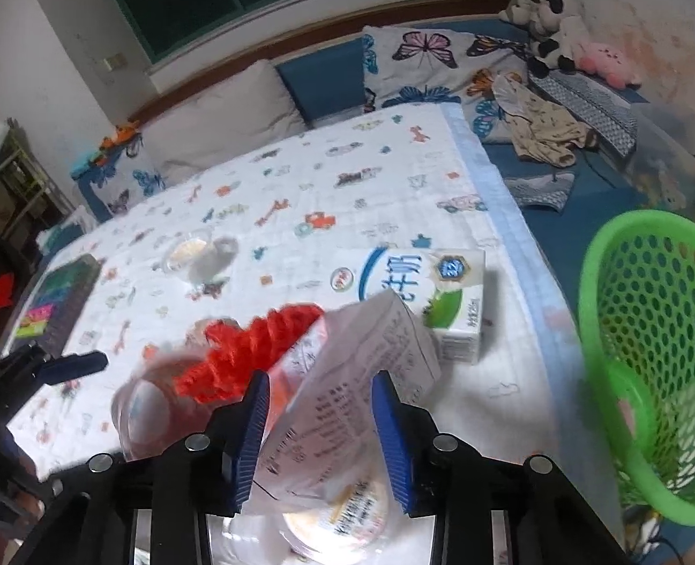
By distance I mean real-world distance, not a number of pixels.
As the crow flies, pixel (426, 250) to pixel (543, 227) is 56 cm.
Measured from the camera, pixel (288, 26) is 137 cm away.
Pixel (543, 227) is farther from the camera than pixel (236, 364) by 49 cm.
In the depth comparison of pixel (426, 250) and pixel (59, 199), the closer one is pixel (426, 250).
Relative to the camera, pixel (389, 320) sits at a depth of 14 cm.
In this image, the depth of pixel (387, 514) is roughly 13 cm.
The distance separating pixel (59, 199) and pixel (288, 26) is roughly 171 cm.
